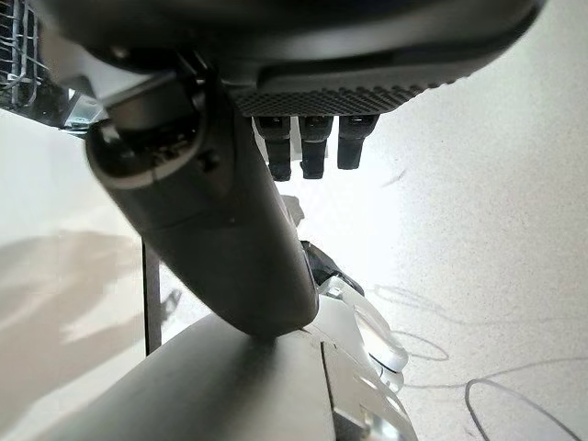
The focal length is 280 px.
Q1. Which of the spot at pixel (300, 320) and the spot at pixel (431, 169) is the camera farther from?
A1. Between the spot at pixel (300, 320) and the spot at pixel (431, 169), the object deeper in the scene is the spot at pixel (431, 169).

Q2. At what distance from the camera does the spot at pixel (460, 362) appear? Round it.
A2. The depth of the spot at pixel (460, 362) is 65 cm.

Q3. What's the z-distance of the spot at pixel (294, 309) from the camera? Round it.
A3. The spot at pixel (294, 309) is at a depth of 10 cm.

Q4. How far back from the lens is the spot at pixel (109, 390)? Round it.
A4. The camera is separated from the spot at pixel (109, 390) by 8 cm.

